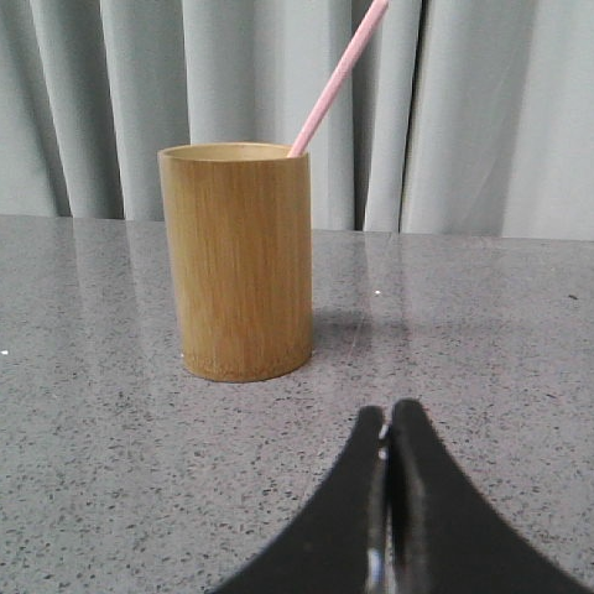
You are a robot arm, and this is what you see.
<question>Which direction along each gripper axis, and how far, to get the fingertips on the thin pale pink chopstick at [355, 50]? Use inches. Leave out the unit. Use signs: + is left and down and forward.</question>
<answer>+0.9, -2.9, +9.8</answer>
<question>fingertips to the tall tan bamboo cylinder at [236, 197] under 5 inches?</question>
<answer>no</answer>
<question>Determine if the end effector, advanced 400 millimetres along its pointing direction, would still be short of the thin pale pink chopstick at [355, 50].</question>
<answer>no</answer>
